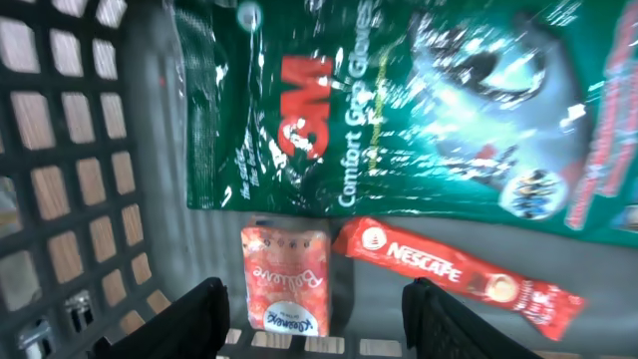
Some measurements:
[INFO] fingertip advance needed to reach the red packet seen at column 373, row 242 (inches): 4
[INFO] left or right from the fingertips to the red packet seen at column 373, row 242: right
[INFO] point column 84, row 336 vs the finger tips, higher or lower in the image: lower
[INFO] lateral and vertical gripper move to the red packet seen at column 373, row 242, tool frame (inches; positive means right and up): (1, -2)
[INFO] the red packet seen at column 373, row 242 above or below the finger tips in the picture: above
